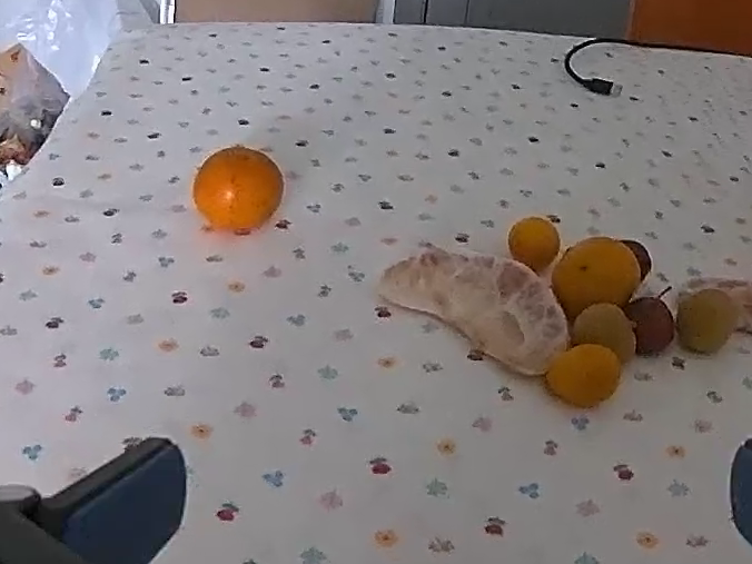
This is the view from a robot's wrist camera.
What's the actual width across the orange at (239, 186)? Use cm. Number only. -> 4.2
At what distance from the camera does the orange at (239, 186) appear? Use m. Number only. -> 0.376
